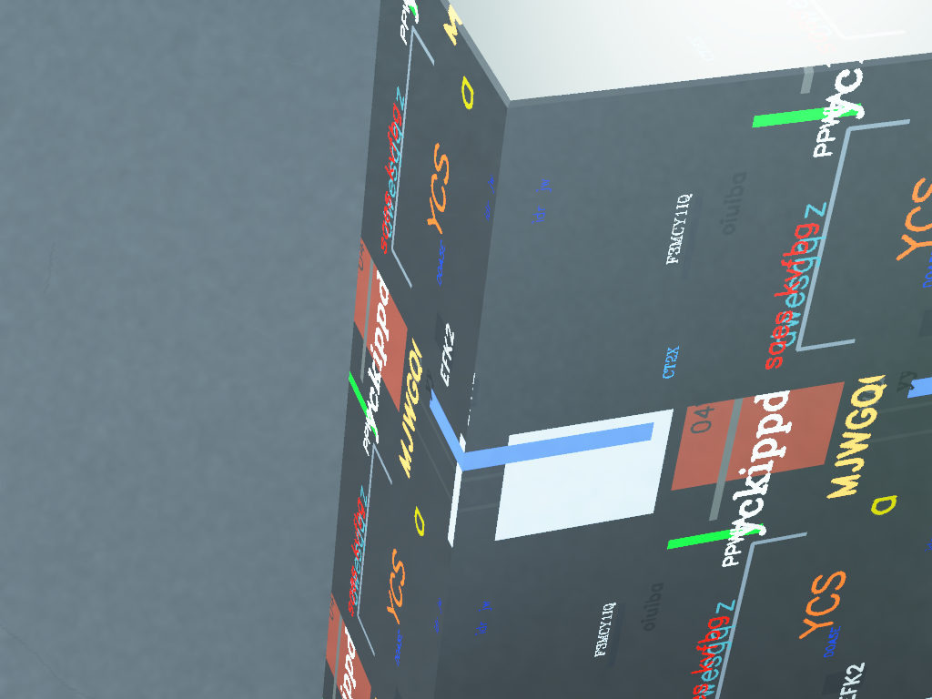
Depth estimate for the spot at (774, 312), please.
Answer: 16.9 inches
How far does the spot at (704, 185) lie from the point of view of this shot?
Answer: 16.0 inches
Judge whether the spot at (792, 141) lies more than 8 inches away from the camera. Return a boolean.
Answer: true
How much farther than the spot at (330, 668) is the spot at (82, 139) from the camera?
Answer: 8.8 inches
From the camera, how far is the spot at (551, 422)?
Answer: 16.9 inches
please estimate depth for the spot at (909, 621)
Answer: 19.7 inches
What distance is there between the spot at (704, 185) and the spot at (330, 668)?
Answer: 7.1 inches
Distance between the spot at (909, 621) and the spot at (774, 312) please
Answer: 4.0 inches
